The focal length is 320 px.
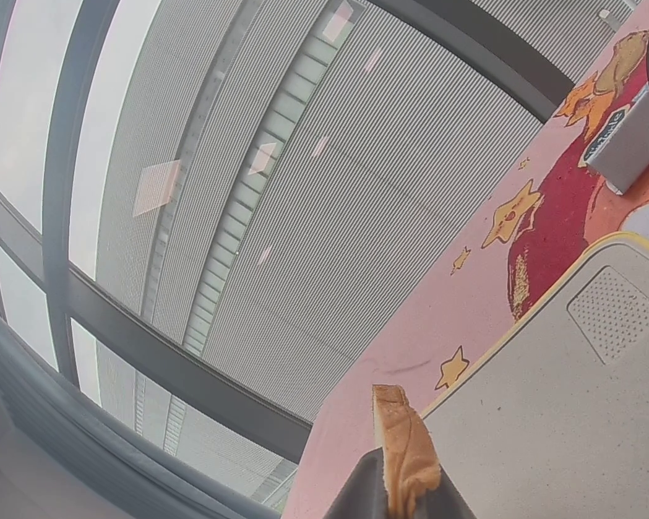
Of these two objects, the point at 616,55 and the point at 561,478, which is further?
the point at 616,55

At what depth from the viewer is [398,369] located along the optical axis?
0.320 m

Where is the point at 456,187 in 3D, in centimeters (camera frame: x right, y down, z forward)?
(32.5, -18.6, 75.7)

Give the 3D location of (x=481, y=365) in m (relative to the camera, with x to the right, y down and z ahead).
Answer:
(0.095, 0.066, 0.176)

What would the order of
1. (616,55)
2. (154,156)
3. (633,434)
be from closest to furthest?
(633,434), (616,55), (154,156)

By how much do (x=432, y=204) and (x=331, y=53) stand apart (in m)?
0.457

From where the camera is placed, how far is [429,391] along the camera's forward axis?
0.226m

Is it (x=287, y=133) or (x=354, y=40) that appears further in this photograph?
(x=287, y=133)

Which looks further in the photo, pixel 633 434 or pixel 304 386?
pixel 304 386

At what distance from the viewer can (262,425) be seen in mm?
1205

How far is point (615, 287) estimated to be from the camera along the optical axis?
0.105 m

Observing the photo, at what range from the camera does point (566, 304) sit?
132 millimetres

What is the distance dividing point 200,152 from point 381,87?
1.796ft

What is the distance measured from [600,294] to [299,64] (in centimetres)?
85.0

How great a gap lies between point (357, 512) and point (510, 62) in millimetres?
716

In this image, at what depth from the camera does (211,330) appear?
1219 mm

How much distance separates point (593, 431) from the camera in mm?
78

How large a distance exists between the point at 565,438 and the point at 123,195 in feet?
4.372

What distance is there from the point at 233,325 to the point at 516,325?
1.115 meters

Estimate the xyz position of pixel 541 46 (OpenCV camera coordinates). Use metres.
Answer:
(0.449, -0.494, 0.541)

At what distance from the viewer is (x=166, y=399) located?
1.463 metres

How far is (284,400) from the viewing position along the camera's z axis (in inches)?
49.63

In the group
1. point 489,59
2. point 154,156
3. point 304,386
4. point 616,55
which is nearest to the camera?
point 616,55
